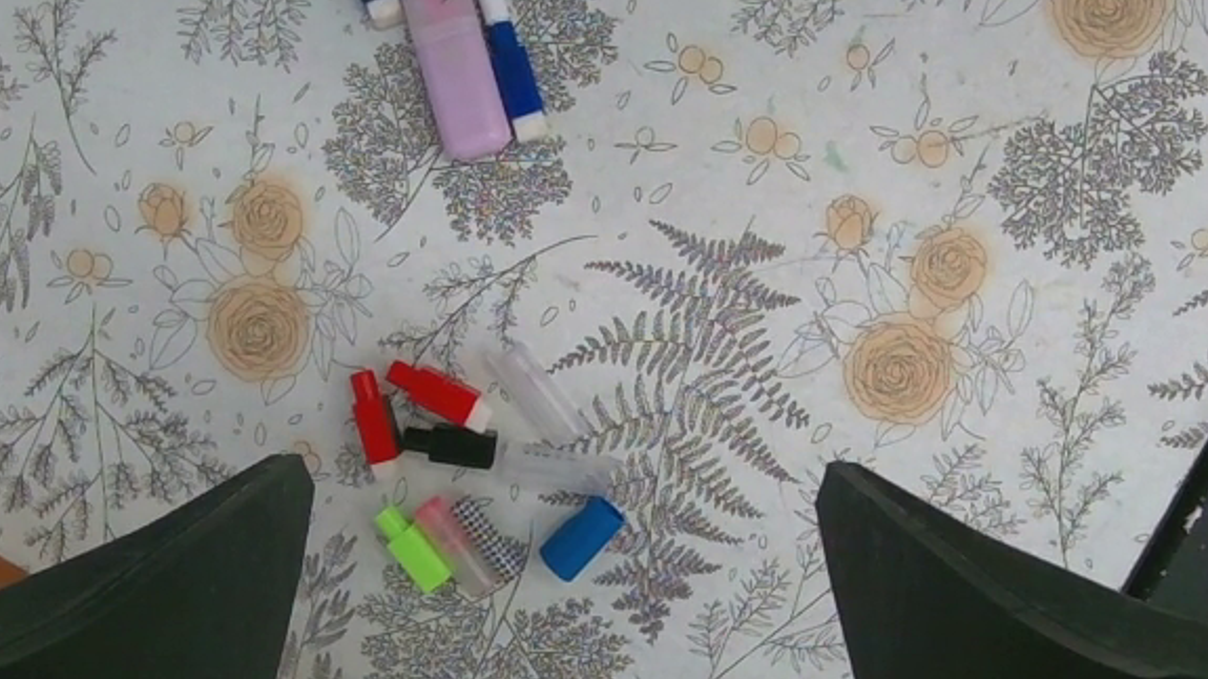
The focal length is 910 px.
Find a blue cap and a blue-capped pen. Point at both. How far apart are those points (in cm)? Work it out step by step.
Blue cap: at (591, 528), depth ≈ 32.8 cm
Blue-capped pen: at (522, 99), depth ≈ 31.2 cm
Offset in the image plane ≈ 15.3 cm
Depth offset = 32.8 - 31.2 = 1.6 cm
Straight-line distance = √(offset in the image plane² + depth offset²) = √(15.3² + 1.6²) = 15.4 cm
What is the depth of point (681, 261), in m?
0.33
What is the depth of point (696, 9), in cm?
31.8
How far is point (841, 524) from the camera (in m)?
0.14
